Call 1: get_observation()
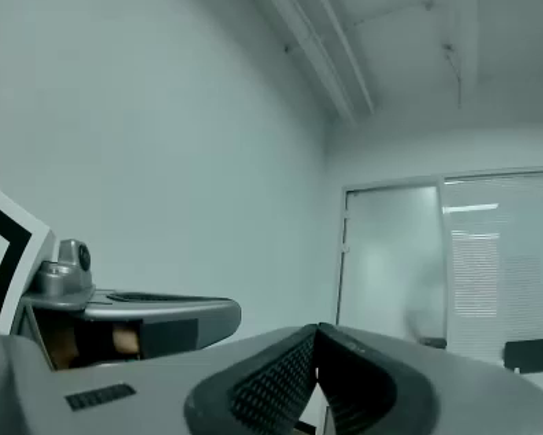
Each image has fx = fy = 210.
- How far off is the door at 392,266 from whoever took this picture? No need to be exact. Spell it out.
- One hundred fifty centimetres
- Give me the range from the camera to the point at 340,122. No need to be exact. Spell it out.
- Two hundred forty-one centimetres
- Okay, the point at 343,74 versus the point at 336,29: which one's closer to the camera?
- The point at 336,29
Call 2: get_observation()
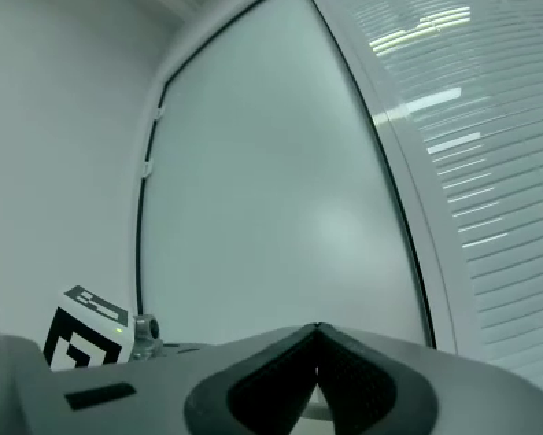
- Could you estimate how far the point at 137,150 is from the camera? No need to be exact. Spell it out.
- Ninety-eight centimetres
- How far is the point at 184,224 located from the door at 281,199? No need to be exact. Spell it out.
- Thirty-five centimetres
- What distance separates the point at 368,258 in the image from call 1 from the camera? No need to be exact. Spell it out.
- One hundred sixty-seven centimetres
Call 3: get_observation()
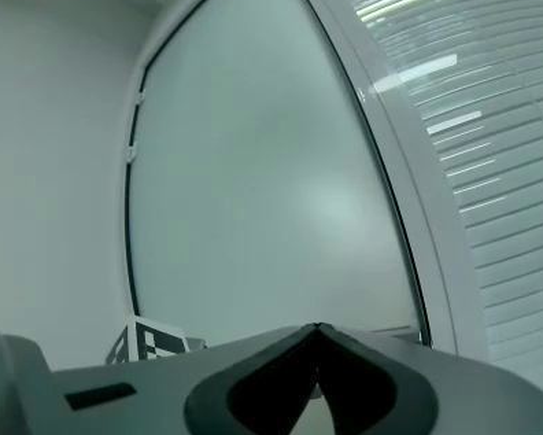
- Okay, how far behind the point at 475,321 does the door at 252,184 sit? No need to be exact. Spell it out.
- Twenty-four centimetres
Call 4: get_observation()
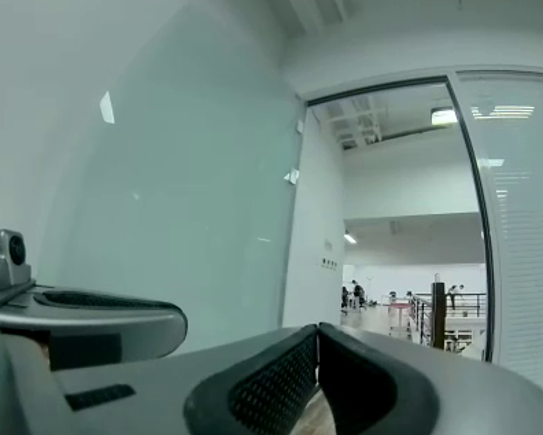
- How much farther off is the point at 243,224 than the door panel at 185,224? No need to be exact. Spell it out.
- Twenty-seven centimetres
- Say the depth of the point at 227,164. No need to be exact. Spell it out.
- One hundred seventeen centimetres
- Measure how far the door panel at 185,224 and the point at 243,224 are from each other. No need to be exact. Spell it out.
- Thirty-five centimetres
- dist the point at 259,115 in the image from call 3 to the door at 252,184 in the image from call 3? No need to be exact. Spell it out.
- Thirteen centimetres
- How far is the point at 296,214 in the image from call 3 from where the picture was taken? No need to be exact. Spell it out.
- Thirty centimetres
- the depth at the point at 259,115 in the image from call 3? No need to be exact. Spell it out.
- Thirty-seven centimetres
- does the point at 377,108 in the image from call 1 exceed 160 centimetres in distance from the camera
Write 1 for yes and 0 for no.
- 1
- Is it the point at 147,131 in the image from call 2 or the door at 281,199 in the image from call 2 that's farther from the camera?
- The point at 147,131 in the image from call 2
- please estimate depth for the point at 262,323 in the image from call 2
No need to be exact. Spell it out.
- Thirty-seven centimetres
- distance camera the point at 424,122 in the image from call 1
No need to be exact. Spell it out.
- One hundred sixty-nine centimetres
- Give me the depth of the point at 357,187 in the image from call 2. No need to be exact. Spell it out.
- Thirty centimetres
